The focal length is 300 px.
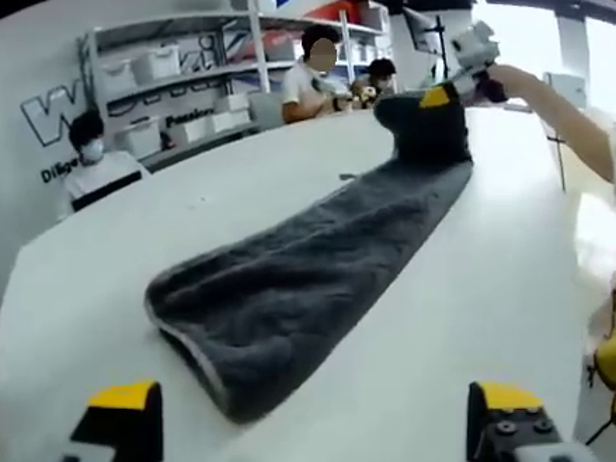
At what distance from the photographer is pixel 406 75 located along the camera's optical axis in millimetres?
4748

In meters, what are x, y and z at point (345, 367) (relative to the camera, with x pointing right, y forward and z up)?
(0.024, 0.179, -0.089)

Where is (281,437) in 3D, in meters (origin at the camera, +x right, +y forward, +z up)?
(-0.018, 0.139, -0.117)

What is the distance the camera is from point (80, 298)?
0.307 meters

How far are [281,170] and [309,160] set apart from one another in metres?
0.080

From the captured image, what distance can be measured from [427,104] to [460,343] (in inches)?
16.14

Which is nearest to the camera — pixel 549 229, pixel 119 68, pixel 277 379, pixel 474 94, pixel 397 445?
pixel 397 445

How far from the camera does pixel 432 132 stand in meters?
0.466

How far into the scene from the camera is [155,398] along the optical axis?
8.7cm

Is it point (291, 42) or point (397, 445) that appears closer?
point (397, 445)

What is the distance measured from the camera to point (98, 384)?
0.593 feet

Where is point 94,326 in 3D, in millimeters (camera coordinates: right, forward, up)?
(-239, 251, -99)

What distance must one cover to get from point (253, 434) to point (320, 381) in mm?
56

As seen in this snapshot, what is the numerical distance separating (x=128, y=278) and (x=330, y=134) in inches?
32.66

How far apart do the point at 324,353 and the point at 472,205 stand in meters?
0.297

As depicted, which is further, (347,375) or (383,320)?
(383,320)

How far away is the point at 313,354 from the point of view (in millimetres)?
183

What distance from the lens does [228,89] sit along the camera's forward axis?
107.30 inches

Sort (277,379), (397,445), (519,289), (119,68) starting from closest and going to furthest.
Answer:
1. (397,445)
2. (277,379)
3. (519,289)
4. (119,68)

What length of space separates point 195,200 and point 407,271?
452 millimetres

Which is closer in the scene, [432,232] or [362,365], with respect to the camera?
[362,365]

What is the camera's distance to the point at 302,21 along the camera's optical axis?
111.84 inches

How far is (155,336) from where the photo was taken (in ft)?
0.756
